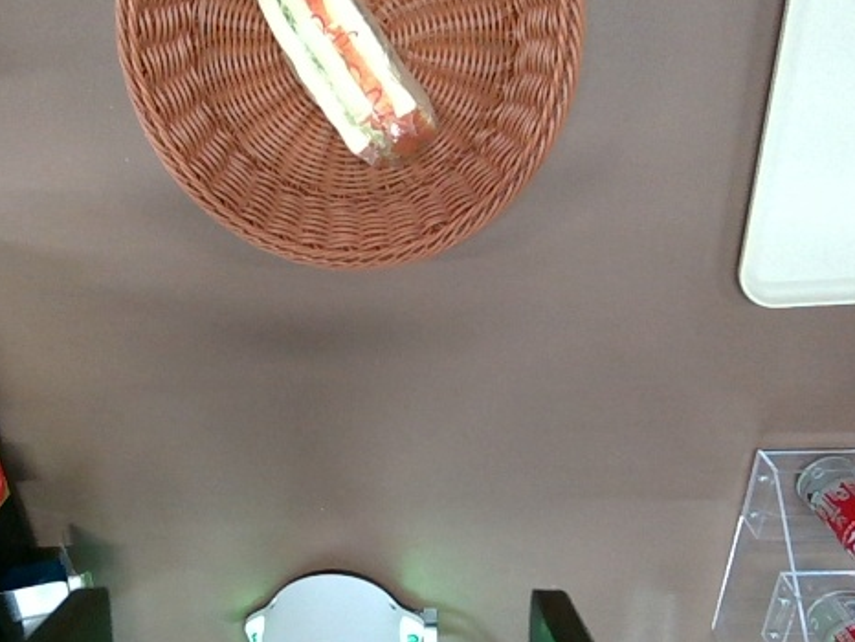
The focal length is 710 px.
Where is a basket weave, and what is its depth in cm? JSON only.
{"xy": [477, 6], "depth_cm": 47.4}
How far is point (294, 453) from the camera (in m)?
0.67
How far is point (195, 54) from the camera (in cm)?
49.5
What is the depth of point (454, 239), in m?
0.51
